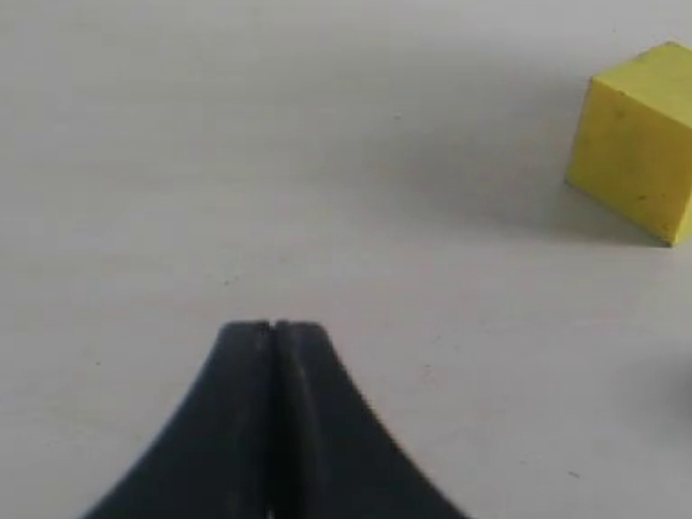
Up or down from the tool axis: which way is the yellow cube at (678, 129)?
down
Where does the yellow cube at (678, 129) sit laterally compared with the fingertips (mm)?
168 millimeters right
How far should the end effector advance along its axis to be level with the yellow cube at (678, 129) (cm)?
about 25.2 centimeters
